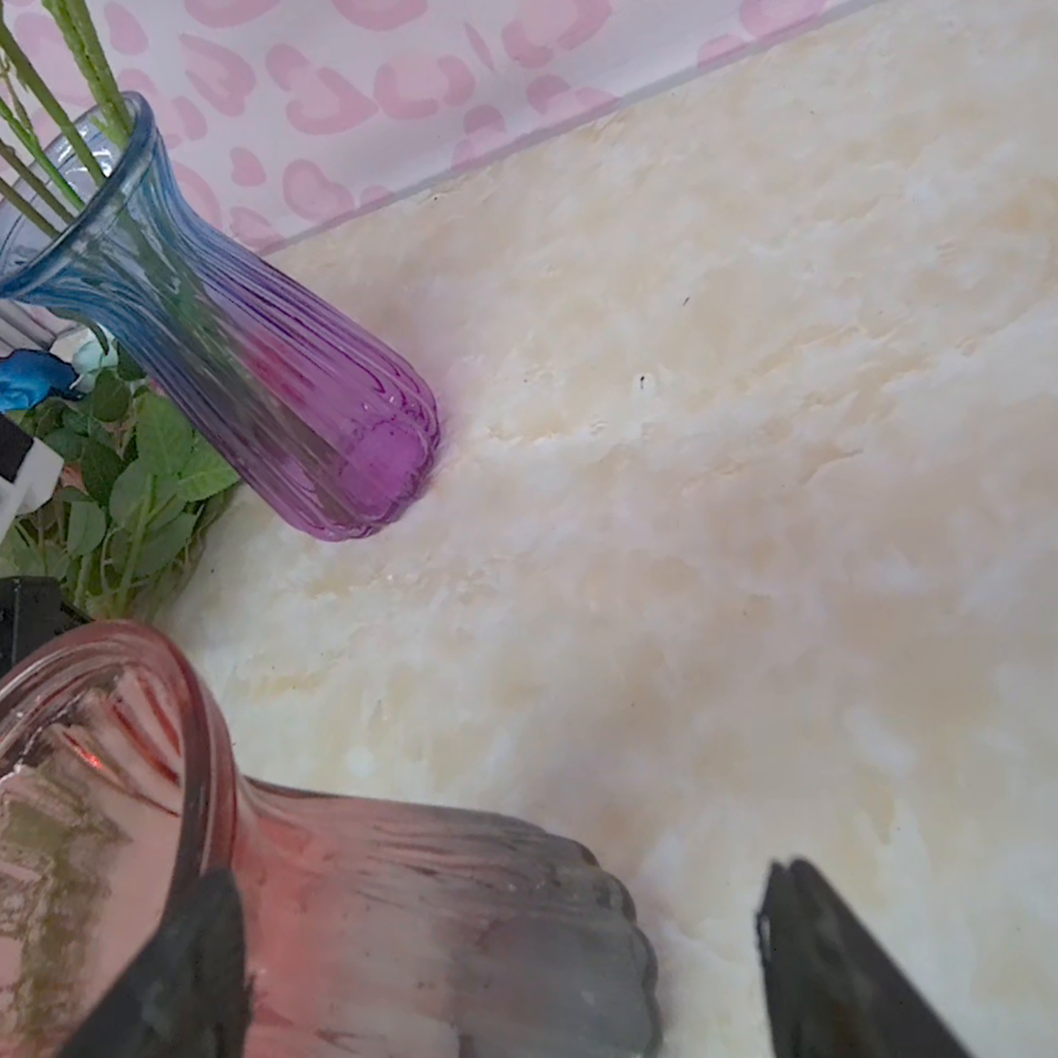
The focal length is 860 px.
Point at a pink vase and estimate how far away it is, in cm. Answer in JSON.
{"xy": [449, 954], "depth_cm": 21.7}
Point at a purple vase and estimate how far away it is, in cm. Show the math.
Location: (295, 394)
Edge pixels: (79, 213), (389, 523)
Apparent size = √((389 - 79)² + (523 - 213)²) = 438 px
Real size ≈ 20.8 cm
Distance from the camera = focal length · real size / apparent size = 860 · 20.8 / 438 = 40.8 cm
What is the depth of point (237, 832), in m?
0.156
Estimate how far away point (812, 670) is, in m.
0.317
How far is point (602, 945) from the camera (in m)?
0.261
